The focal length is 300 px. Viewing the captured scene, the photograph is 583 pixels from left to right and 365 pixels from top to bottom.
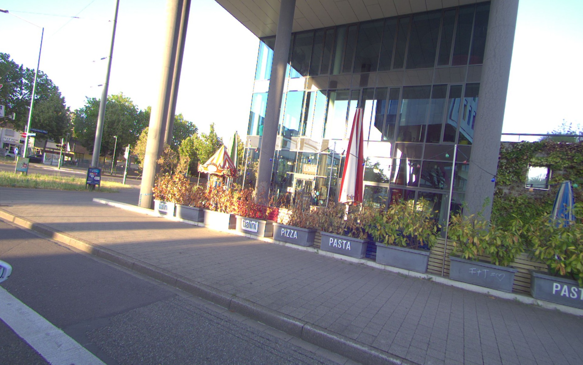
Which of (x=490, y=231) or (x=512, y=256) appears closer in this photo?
(x=512, y=256)

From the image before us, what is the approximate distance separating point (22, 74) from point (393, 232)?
70.6 metres

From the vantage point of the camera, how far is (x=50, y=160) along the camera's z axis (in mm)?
40695

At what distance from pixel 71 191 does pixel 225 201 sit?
11.8m

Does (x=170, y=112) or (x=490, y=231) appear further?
(x=170, y=112)

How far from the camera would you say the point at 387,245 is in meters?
6.17

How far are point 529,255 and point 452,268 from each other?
1.35 meters

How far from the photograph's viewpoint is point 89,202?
11531 mm

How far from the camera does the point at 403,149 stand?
14.5 metres

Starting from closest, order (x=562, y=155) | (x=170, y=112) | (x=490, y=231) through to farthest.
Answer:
(x=490, y=231) < (x=170, y=112) < (x=562, y=155)

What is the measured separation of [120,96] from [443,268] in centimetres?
7769

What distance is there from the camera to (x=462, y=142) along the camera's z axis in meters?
13.4

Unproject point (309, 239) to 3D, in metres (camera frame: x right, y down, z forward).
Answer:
(0.41, 1.13, 7.23)

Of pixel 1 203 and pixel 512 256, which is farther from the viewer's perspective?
pixel 1 203

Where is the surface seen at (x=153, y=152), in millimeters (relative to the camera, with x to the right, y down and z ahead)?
(-5324, -1415, 11433)

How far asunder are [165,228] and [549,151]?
61.8 ft

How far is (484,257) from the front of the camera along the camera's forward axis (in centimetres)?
572

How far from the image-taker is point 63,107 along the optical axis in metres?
50.8

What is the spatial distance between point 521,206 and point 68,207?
20.4 m

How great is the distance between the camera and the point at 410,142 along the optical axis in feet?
46.8

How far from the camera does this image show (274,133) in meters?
11.9

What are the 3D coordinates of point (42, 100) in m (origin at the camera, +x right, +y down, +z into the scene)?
(-44.75, -15.42, 53.54)

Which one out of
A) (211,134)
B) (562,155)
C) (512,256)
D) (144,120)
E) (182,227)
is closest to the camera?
(512,256)
